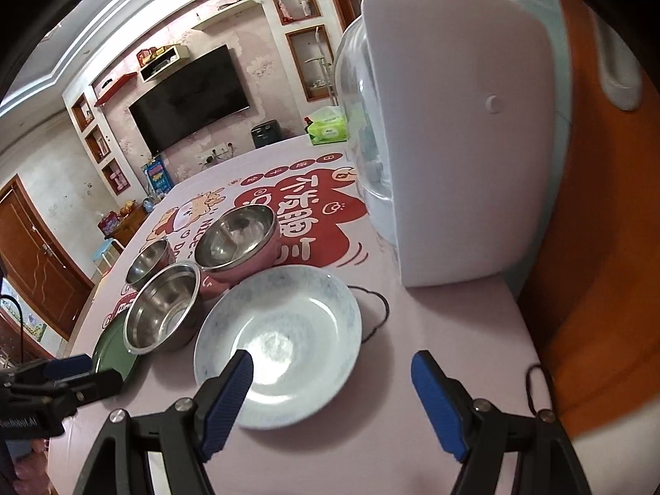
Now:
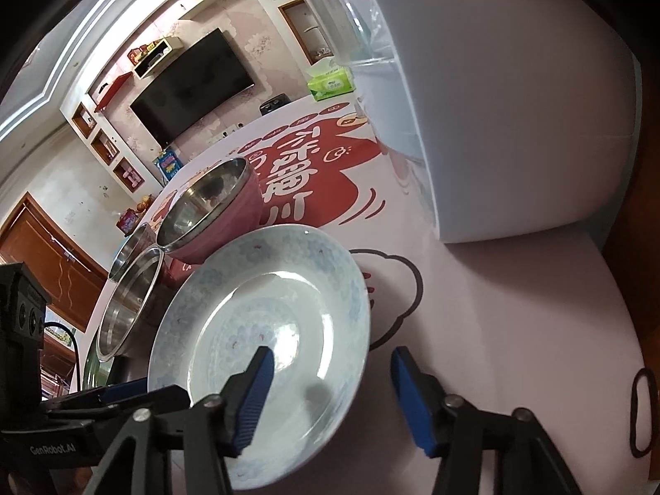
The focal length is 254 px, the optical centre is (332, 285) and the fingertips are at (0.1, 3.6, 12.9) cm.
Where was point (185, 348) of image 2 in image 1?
[221, 343]
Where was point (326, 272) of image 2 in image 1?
[331, 298]
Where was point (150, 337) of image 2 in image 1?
[184, 335]
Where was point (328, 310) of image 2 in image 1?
[332, 320]
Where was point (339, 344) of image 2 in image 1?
[340, 340]
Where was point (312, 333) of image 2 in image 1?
[322, 334]
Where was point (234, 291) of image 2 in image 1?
[262, 306]
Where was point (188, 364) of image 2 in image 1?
[224, 355]
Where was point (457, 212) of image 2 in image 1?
[413, 271]
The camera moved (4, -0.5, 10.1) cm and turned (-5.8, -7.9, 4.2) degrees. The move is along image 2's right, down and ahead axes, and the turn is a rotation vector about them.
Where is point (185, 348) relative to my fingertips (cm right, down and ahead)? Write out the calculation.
Same point in image 1: (221, 343)
Lens distortion: too large to triangulate
Depth ≈ 18.0 cm
Right of the camera ≈ -12.2 cm
Down from the camera ≈ 5.2 cm
From the fingertips = (right, down, depth) − fingertips = (-12.2, 5.2, 18.0) − (0.1, 3.6, 12.9) = (-12.3, 1.6, 5.1) cm
If I closed now, would that point be between the fingertips? no
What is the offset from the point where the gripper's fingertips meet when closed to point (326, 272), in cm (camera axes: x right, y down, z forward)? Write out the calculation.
Same point in image 1: (331, 298)
Lens distortion: small
Without the rotation = (331, 298) rotated by (5.8, 7.9, -4.2) degrees = (366, 271)
Shift in x = 366 − 326 = 40 px
Pixels from centre = 366 − 332 = 34 px
Depth = (focal length × move right − pixels from centre × move ahead) / shift = (254 × 4 − 34 × 10.1) / 40 = (1016 − 343.4) / 40 = 672.6 / 40 = 16.8 cm
Right of the camera = (x − centre x) × depth / focal length = (326 − 332) × 16.8 / 254 = -0.4 cm
Down from the camera = (y − centre y) × depth / focal length = (272 − 285) × 16.8 / 254 = -0.9 cm
From the fingertips = (right, down, depth) − fingertips = (-0.4, -0.9, 16.8) − (0.1, 3.6, 12.9) = (-0.5, -4.5, 3.9) cm
If I closed now, would that point be between the fingertips? no
